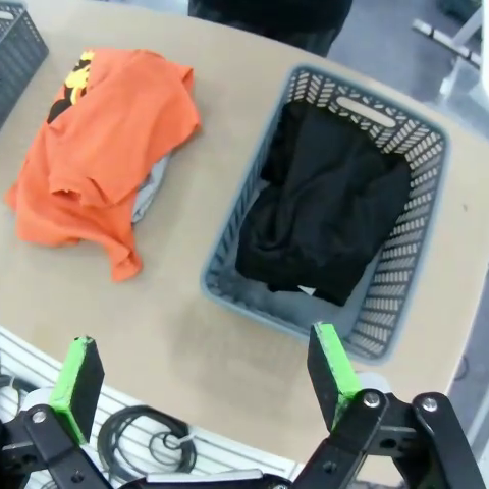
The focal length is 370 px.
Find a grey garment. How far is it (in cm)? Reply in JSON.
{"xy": [150, 185], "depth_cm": 49.3}
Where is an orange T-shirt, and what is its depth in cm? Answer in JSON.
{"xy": [123, 111], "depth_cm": 45.7}
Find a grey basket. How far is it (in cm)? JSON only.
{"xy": [19, 53], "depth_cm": 49.0}
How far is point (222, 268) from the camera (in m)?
0.488
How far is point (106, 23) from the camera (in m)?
0.559
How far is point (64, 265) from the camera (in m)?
0.514
